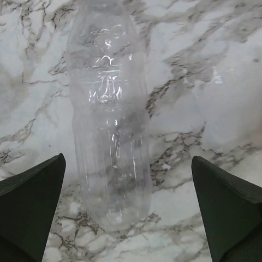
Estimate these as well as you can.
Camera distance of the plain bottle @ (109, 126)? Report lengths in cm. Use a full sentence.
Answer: The z-distance from the camera to the plain bottle @ (109, 126) is 22.0cm.
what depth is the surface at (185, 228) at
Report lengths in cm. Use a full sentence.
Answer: Looking through the camera, the surface at (185, 228) is about 22.3cm away.
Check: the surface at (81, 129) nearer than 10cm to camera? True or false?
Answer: False.
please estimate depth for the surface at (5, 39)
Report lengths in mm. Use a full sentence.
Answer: Measured from the camera, the surface at (5, 39) is 224mm away.
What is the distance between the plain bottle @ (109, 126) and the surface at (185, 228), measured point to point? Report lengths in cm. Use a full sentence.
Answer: The direct distance between the plain bottle @ (109, 126) and the surface at (185, 228) works out to 13.5cm.
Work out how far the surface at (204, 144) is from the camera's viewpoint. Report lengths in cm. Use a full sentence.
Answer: From where the picture was taken, the surface at (204, 144) is about 20.8cm away.
